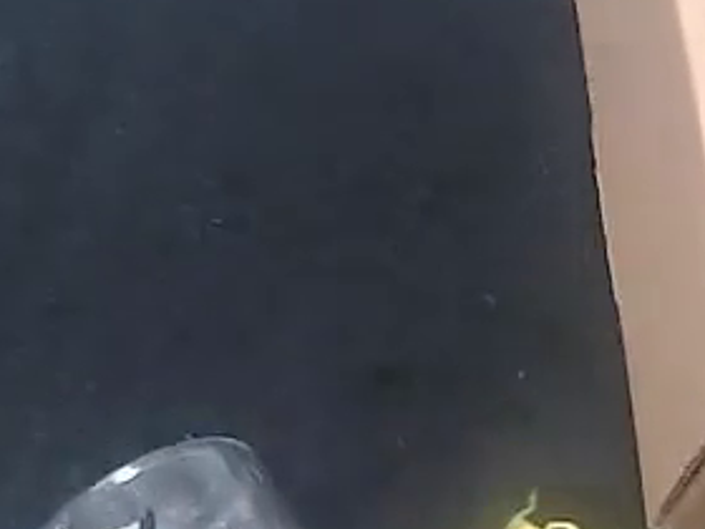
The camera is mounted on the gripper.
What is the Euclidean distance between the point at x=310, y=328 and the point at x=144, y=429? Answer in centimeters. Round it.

4 centimeters

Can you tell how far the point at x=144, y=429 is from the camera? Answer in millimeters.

213 millimeters

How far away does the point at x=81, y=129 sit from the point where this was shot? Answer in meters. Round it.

0.26 meters

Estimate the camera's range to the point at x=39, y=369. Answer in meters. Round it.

0.22 meters

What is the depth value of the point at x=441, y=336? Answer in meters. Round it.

0.23 meters

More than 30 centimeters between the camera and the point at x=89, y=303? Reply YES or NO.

NO

